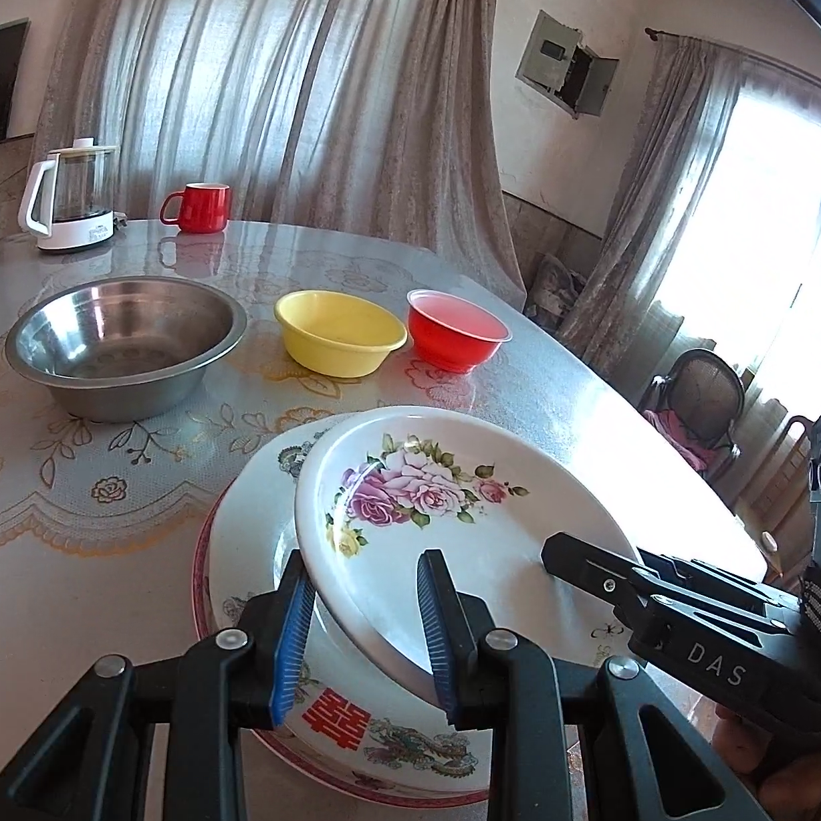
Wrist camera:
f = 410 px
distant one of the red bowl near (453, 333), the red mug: the red mug
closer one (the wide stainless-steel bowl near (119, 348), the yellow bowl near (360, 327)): the wide stainless-steel bowl
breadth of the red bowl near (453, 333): 9.1 cm
